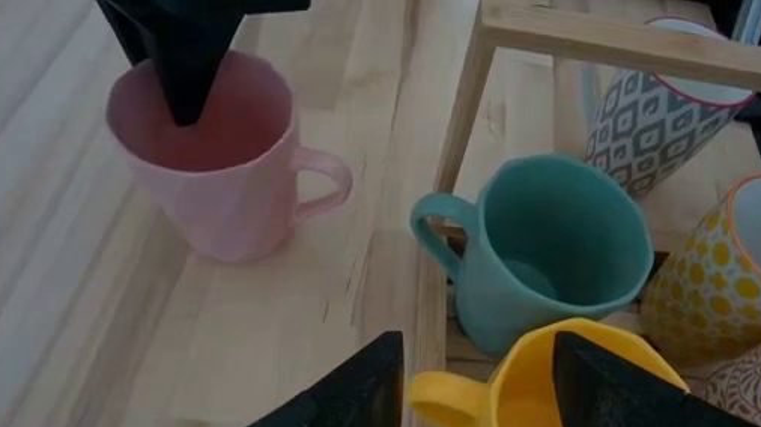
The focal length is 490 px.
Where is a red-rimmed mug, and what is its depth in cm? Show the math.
Pixel: (665, 113)
Endpoints: (616, 73), (695, 152)
Size in pixels = sqrt((695 - 616)^2 + (152 - 73)^2) = 112 px
True size ≈ 7.7 cm
Distance = focal length * true size / size in pixels = 490 * 7.7 / 112 = 33.7 cm
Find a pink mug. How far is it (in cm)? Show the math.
Pixel: (214, 206)
Endpoints: (152, 195), (292, 97)
Size in pixels = sqrt((292 - 152)^2 + (195 - 97)^2) = 171 px
True size ≈ 8.4 cm
Distance = focal length * true size / size in pixels = 490 * 8.4 / 171 = 24.1 cm
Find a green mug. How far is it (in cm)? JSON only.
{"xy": [554, 266], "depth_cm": 31.1}
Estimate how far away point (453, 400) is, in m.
0.200
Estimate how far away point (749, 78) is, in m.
0.205
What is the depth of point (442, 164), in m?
0.265
